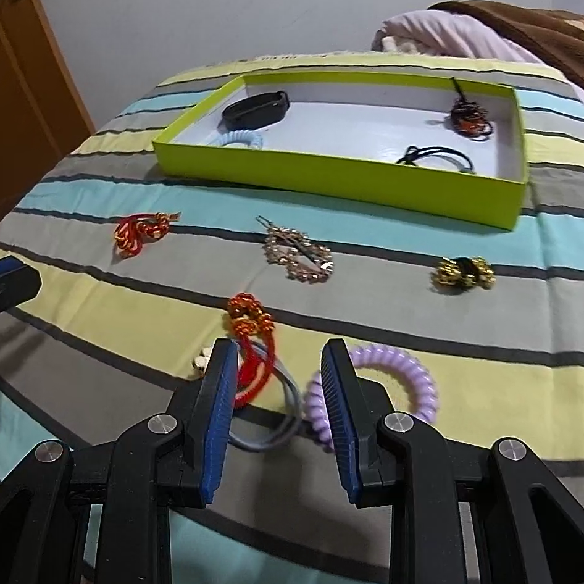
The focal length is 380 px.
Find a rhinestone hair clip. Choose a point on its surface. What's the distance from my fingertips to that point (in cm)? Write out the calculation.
Where the fingertips would meet: at (279, 360), depth ≈ 12.9 cm
Rhinestone hair clip: at (299, 255), depth ≈ 21.7 cm
Forward = object depth − fingertip depth = 21.7 − 12.9 = 8.8 cm
Right of the fingertips ≈ 1.2 cm
Down from the fingertips ≈ -3.7 cm
Total distance = √(forward² + right² + down²) = √(8.8² + 1.2² + (-3.7)²) = 9.6 cm
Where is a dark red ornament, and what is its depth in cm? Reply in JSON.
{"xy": [467, 116], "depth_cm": 26.7}
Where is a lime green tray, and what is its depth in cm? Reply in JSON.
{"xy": [341, 174], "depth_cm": 22.8}
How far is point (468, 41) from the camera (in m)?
0.50
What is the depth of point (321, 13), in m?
1.17
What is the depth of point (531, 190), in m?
0.21
